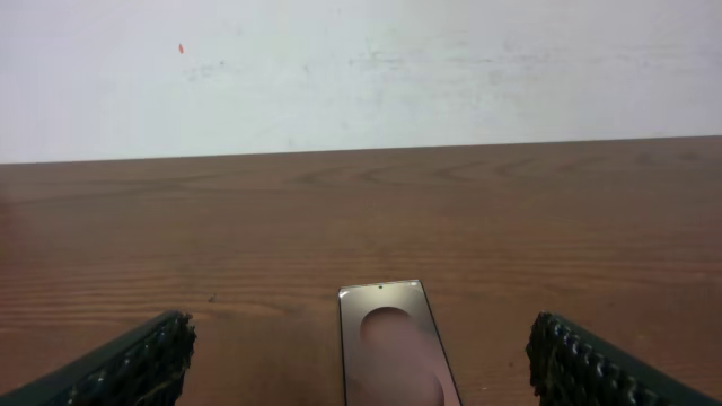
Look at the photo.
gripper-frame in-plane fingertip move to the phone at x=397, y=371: right 2 cm, down 15 cm
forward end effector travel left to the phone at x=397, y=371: 11 cm
